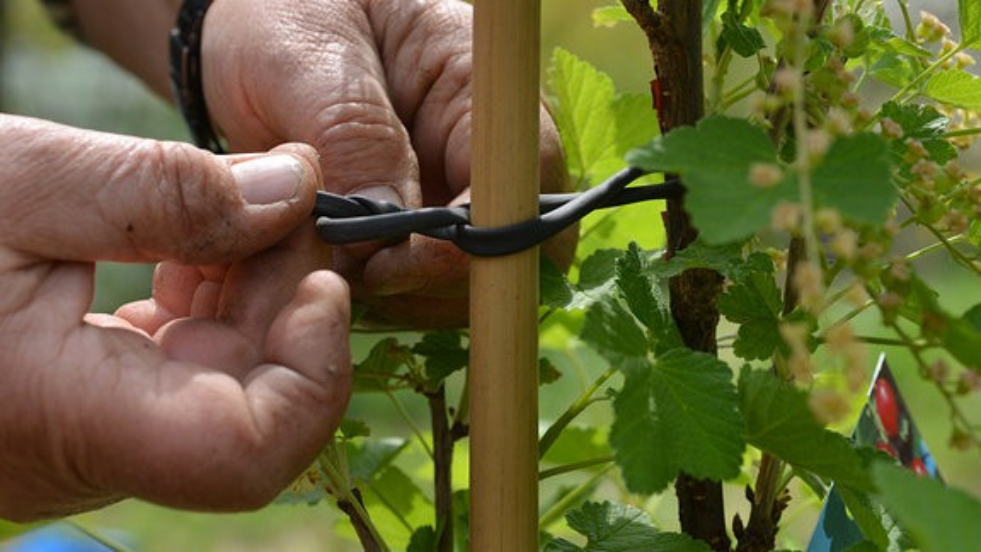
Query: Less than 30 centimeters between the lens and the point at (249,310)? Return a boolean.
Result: False
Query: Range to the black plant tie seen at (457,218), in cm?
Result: Depth: 47.2 centimeters.
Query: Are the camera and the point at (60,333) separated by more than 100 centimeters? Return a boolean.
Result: False
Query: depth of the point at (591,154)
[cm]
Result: I'd say 61.7 centimeters.
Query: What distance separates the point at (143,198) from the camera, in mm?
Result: Close to 462 millimeters.
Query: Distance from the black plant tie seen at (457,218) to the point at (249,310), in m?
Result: Straight line: 0.055 meters.
